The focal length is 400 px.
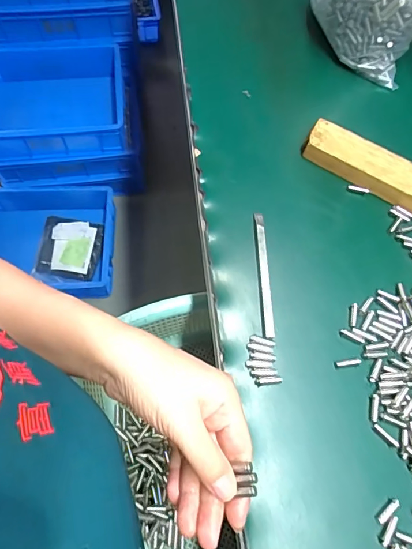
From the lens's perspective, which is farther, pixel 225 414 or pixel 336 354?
pixel 336 354

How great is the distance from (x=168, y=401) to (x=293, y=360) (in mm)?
140

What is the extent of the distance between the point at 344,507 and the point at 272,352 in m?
0.121

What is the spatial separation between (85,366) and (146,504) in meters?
0.219

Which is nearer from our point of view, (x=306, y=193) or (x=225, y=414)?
(x=225, y=414)

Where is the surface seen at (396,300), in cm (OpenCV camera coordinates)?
(17.2, 2.2, 37.0)

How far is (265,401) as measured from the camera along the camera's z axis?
1.103 ft

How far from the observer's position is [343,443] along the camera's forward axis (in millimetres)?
328

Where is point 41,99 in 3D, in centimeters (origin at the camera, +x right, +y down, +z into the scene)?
(-45.3, -48.4, 106.2)

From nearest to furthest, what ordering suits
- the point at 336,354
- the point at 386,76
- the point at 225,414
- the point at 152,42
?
1. the point at 225,414
2. the point at 336,354
3. the point at 386,76
4. the point at 152,42

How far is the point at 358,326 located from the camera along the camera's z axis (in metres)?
0.360

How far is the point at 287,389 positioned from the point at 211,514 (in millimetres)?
119

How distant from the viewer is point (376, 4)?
404mm

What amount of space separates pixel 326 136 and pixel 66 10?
35.81 inches

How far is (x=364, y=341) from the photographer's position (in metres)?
0.356

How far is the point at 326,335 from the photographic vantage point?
359mm

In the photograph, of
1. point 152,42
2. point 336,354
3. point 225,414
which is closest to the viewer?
point 225,414

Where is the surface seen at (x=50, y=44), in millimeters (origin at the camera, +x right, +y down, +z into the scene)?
(-423, -627, 1040)

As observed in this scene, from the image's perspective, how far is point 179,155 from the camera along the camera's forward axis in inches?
56.86

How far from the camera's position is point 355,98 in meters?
0.478

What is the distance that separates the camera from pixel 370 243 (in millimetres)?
398

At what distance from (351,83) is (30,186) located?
926mm

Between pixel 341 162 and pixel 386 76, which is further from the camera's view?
pixel 386 76
